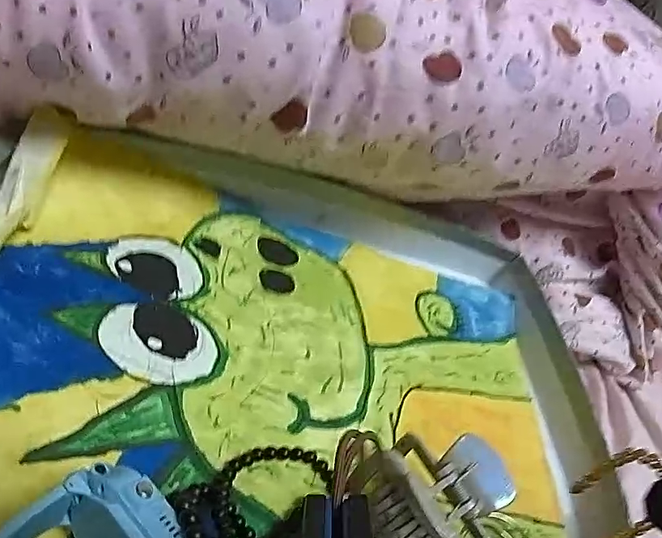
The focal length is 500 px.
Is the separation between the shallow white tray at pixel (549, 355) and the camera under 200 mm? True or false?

False.

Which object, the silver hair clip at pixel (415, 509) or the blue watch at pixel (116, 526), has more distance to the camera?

The silver hair clip.

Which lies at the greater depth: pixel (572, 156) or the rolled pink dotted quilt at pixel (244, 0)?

Pixel (572, 156).

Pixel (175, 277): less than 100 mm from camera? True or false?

False.

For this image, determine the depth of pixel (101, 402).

About 172 mm.

